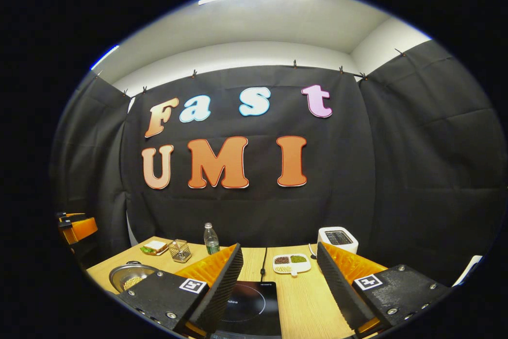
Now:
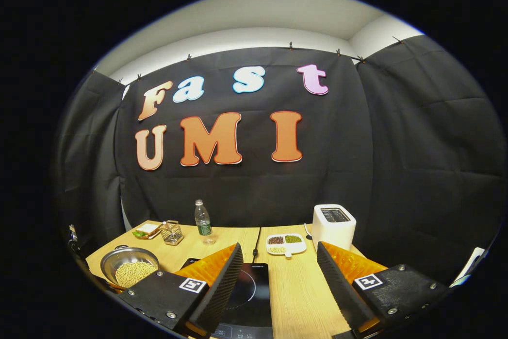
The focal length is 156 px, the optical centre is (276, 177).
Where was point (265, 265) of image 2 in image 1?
[272, 283]
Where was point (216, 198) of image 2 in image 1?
[224, 220]
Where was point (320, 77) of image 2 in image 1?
[324, 99]
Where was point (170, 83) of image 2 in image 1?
[176, 101]
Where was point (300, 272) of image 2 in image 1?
[305, 289]
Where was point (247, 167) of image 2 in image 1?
[254, 191]
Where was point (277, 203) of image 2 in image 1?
[283, 225]
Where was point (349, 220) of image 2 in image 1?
[352, 242]
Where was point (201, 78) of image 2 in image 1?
[207, 98]
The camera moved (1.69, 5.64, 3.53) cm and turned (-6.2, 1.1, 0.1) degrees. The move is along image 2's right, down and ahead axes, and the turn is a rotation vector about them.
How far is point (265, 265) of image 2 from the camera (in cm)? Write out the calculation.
Same point in image 1: (272, 283)
Lens distortion: too large to triangulate
Depth ≈ 41.9 cm
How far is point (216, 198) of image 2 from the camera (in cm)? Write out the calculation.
Same point in image 1: (224, 220)
Lens distortion: too large to triangulate
Depth ≈ 86.8 cm
